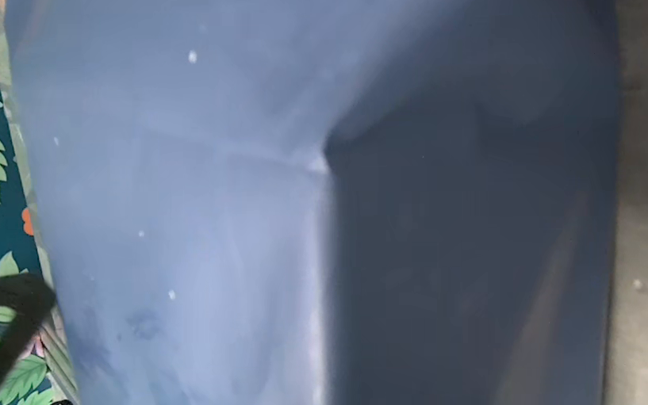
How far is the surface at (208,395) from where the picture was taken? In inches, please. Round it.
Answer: roughly 4 inches
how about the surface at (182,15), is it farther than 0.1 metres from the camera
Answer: no
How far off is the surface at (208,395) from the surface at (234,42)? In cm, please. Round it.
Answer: roughly 6 centimetres
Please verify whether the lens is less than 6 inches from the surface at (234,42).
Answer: yes
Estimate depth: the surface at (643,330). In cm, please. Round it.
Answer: roughly 10 centimetres
